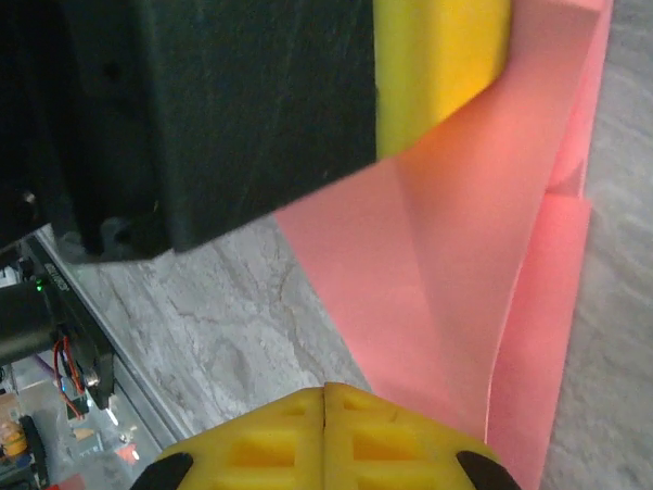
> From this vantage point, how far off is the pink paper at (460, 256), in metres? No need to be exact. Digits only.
0.10
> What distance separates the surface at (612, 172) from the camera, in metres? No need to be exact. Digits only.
0.08
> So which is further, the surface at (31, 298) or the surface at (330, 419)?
surface at (31, 298)
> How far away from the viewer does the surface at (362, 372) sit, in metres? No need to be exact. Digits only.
0.13
